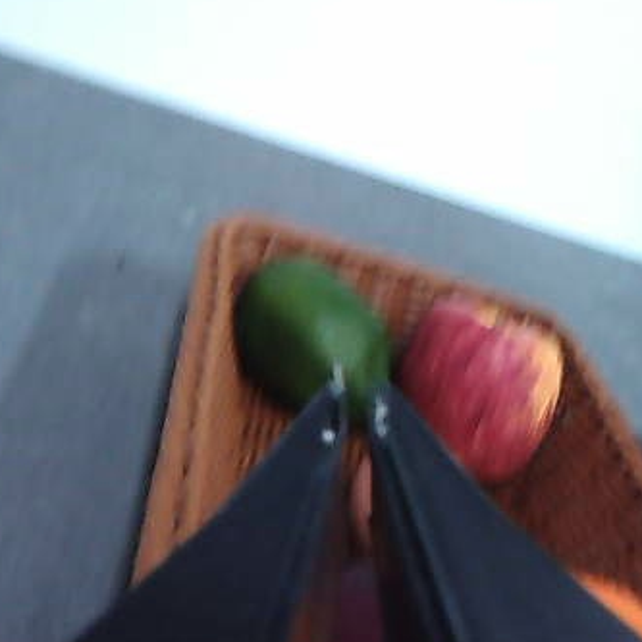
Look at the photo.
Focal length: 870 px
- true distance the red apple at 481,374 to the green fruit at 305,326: 7.6 cm
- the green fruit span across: 7.4 cm
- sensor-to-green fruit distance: 37.3 cm
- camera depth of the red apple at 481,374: 36.4 cm
